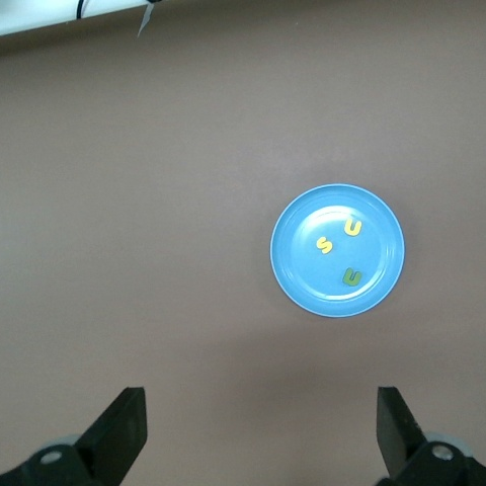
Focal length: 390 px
Work out how far left or right the blue plate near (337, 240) is from the claw. Reply in plain English.
Answer:
My estimate is 8.5 cm right.
By how much should the gripper move forward to bring its tips level with the blue plate? Reply in plain English.
Answer:
Estimated 43.8 cm.
